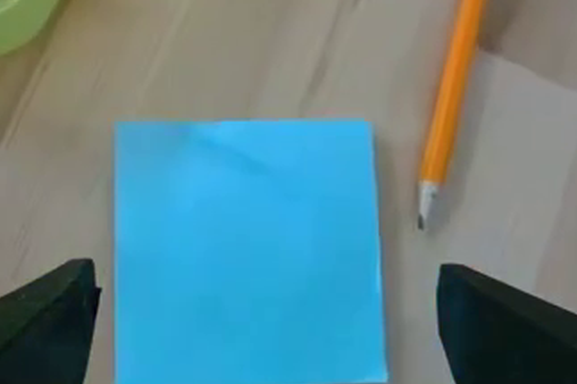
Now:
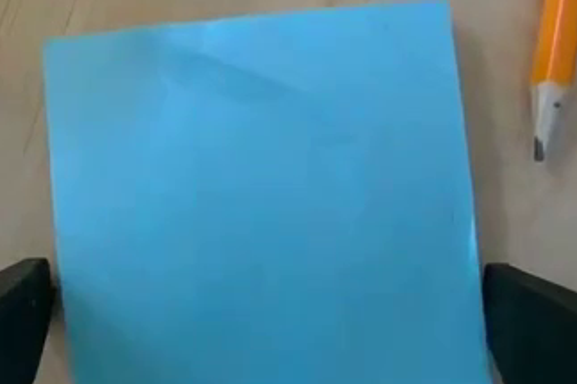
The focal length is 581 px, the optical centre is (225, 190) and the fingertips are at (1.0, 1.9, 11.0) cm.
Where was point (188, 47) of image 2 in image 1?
[210, 137]
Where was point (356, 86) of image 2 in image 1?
[310, 170]
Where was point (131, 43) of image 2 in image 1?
[173, 130]
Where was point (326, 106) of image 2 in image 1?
[290, 180]
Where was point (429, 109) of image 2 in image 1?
[353, 189]
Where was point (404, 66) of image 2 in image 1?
[340, 161]
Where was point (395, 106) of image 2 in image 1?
[333, 185]
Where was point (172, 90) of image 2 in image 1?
[197, 163]
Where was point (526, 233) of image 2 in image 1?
[412, 274]
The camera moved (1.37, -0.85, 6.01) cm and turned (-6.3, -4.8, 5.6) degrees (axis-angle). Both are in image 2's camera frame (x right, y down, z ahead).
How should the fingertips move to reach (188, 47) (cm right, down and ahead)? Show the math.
Same point in image 1: (210, 137)
Lens distortion: small
Corrected for the turn = (210, 137) rotated by (6.3, 4.8, -5.6) degrees = (250, 71)
Disparity in x = 250 − 188 = 62 px
Pixels from centre = 250 − 225 = 25 px
Depth = (focal length × move right − pixels from centre × move ahead) ÷ disparity = (581 × 1.37 − 25 × 6.01) ÷ 62 = (795.97 − 150.25) ÷ 62 = 645.72 ÷ 62 = 10.4 cm
Right of the camera = (x − centre x) × depth ÷ focal length = (188 − 225) × 10.4 ÷ 581 = -0.7 cm
Down from the camera = (y − centre y) × depth ÷ focal length = (47 − 190) × 10.4 ÷ 581 = -2.6 cm
Offset = (right, down, depth) − fingertips = (-0.7, -2.6, 10.4) − (1.0, 1.9, 11.0) = (-1.7, -4.5, -0.6) cm
Between the fingers? no
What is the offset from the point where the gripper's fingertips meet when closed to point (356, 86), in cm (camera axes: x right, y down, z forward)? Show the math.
Same point in image 1: (310, 170)
Lens distortion: small
Corrected for the turn = (310, 170) rotated by (6.3, 4.8, -5.6) degrees = (356, 94)
Disparity in y = 94 − 86 = 8 px, too small to triangulate
Depth by eye ≈ 10.6 cm
Right of the camera = (x − centre x) × depth ÷ focal length = (356 − 225) × 10.6 ÷ 581 = 2.4 cm
Down from the camera = (y − centre y) × depth ÷ focal length = (86 − 190) × 10.6 ÷ 581 = -1.9 cm
Offset = (right, down, depth) − fingertips = (2.4, -1.9, 10.6) − (1.0, 1.9, 11.0) = (1.4, -3.8, -0.4) cm
Between the fingers? no
